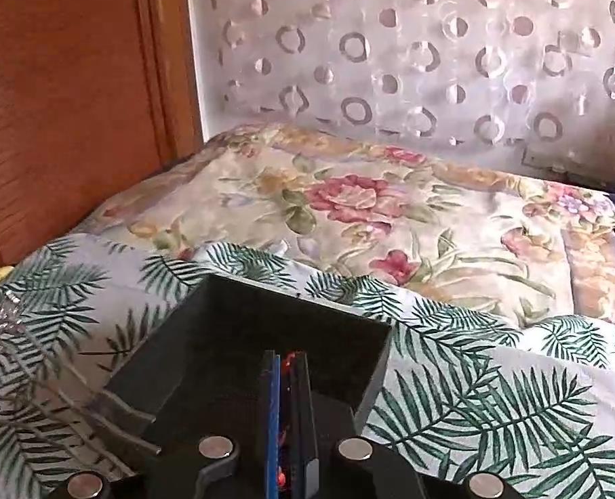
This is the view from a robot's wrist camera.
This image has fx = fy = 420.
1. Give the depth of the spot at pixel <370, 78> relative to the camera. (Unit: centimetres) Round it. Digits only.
189
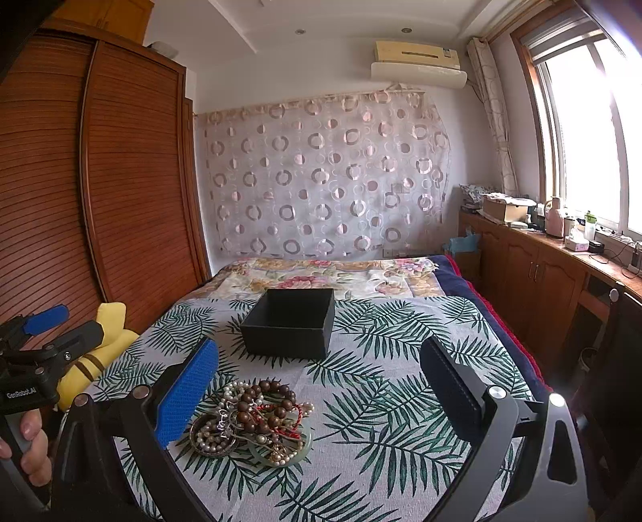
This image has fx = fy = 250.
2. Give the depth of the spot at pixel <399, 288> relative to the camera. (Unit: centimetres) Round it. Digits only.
119
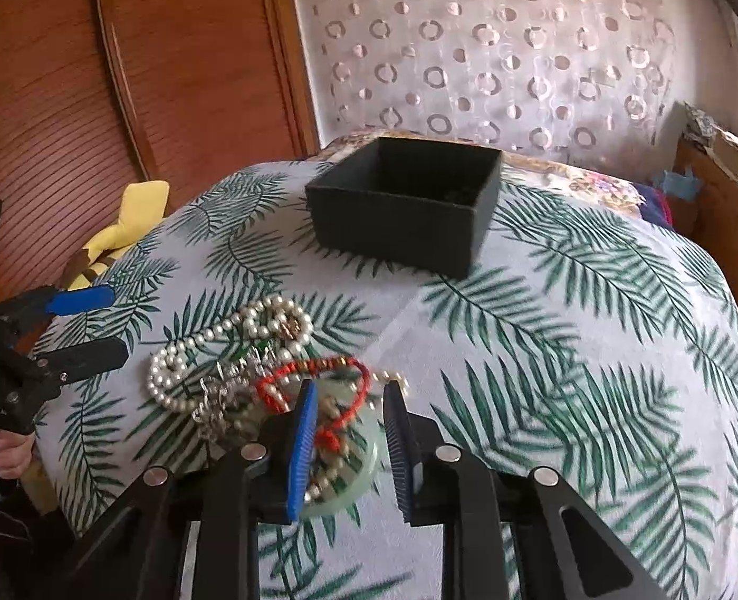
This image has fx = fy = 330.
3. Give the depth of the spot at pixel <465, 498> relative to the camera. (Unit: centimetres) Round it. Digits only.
6
